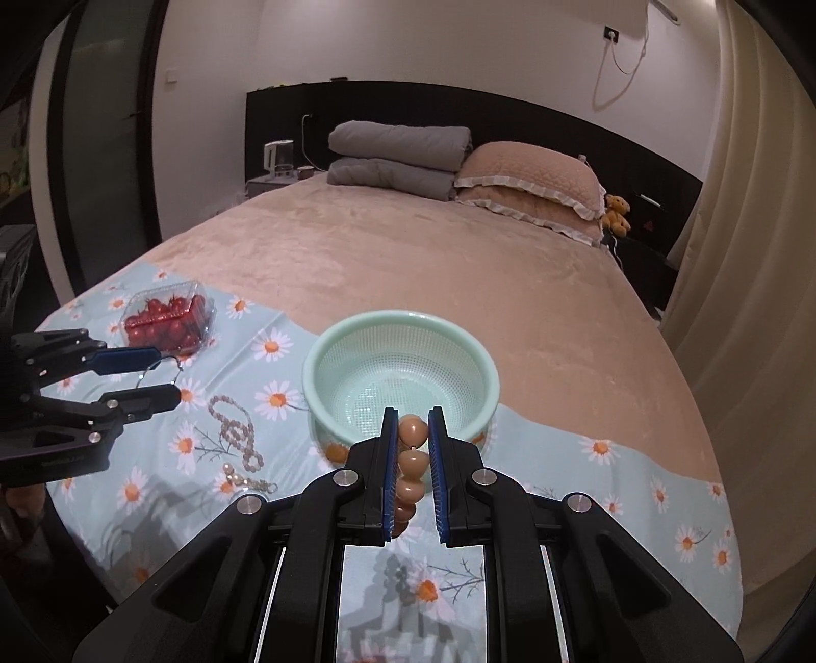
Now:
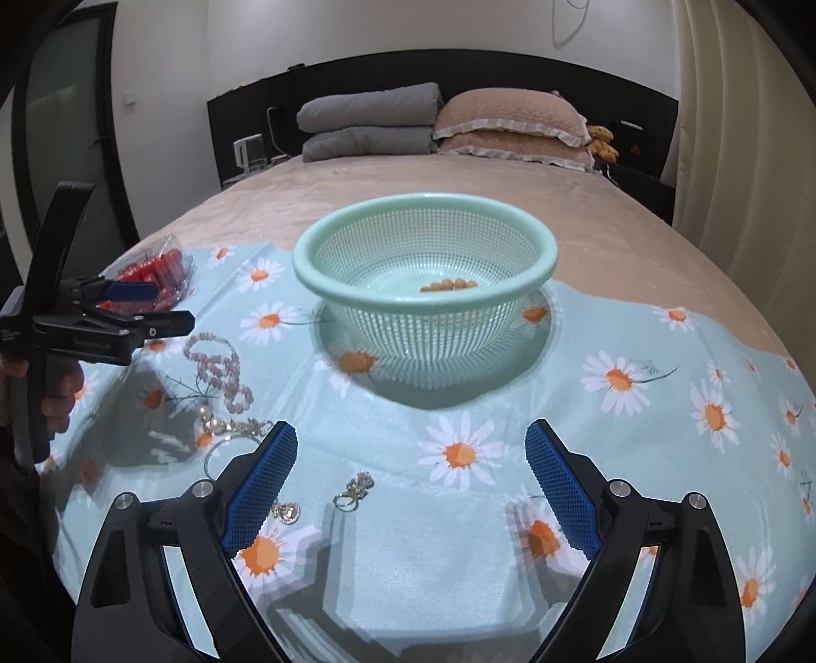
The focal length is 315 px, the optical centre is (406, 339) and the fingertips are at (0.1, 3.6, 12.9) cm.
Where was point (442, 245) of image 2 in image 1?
[422, 354]
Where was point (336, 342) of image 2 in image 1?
[326, 433]
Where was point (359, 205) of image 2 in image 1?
[359, 319]
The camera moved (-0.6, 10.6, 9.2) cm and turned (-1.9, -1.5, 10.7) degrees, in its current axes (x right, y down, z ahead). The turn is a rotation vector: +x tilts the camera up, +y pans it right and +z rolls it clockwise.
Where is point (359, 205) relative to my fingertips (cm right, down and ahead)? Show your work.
Match in image 1: (359, 319)
Lens distortion: too large to triangulate
Estimated depth ≈ 29.6 cm
Right of the camera ≈ -4.7 cm
Down from the camera ≈ -13.5 cm
Offset = (right, down, depth) - fingertips = (-4.7, -13.5, 29.6) - (0.1, 3.6, 12.9) = (-4.8, -17.1, 16.7) cm
Between the fingers? no
